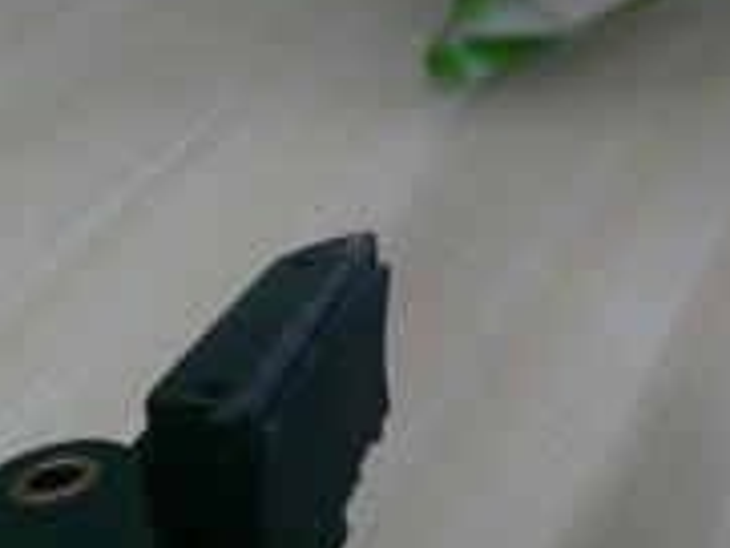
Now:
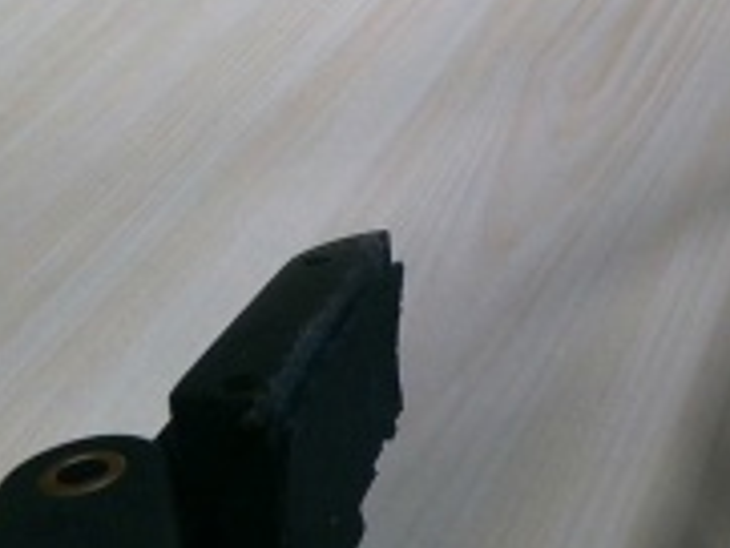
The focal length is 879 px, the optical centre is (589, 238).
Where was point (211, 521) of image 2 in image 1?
on the gripper
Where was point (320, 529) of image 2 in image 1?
on the gripper
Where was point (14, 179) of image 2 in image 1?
hidden
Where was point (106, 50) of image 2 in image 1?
[360, 165]
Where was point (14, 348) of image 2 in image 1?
out of view
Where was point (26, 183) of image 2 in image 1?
hidden
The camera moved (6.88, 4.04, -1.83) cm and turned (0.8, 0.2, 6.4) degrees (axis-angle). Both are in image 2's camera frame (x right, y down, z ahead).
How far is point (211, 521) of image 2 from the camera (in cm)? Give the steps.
Match in image 1: it moves with the camera, so can't triangulate
Estimated depth ≈ 7.0 cm
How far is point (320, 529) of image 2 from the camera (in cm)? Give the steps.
Match in image 1: it moves with the camera, so can't triangulate
Estimated depth ≈ 7.8 cm
